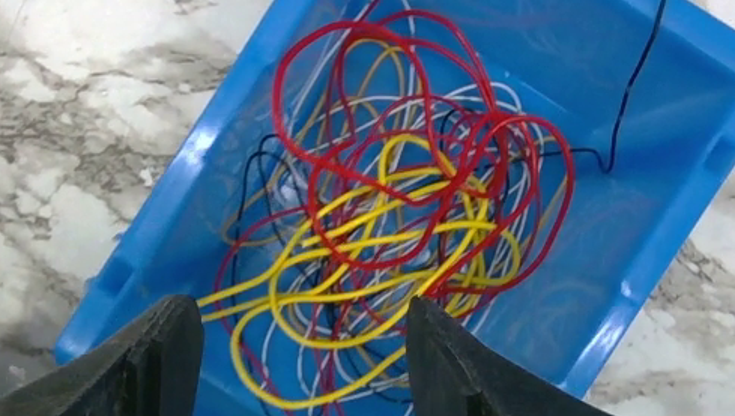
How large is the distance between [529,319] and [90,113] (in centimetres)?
22.5

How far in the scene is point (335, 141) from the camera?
1.008 feet

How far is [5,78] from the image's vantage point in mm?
310

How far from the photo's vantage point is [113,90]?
31.3 centimetres

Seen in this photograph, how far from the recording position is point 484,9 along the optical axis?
0.271m

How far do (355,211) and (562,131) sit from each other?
0.106 m

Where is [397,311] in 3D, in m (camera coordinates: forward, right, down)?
(0.296, 0.013, 0.047)

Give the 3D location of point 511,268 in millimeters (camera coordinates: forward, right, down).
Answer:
(292, 63, 27)

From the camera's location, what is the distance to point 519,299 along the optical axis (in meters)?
0.279

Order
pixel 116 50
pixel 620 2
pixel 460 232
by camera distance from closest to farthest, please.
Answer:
pixel 620 2, pixel 460 232, pixel 116 50

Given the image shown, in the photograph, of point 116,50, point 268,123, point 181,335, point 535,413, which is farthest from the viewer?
point 116,50

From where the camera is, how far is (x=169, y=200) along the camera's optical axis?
20.4 centimetres

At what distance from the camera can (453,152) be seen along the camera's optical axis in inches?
11.84

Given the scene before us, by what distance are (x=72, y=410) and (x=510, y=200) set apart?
0.249 meters

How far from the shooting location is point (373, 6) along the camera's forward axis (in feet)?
0.954

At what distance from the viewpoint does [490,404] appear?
0.082 metres

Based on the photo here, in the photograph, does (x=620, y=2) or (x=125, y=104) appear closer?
(x=620, y=2)

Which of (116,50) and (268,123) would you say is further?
(116,50)

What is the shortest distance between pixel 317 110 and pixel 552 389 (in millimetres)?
235

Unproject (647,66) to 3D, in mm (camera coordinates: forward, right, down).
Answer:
(235, 97, -49)

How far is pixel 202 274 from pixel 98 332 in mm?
89

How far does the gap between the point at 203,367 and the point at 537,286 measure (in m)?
0.160

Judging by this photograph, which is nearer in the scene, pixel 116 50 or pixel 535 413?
pixel 535 413
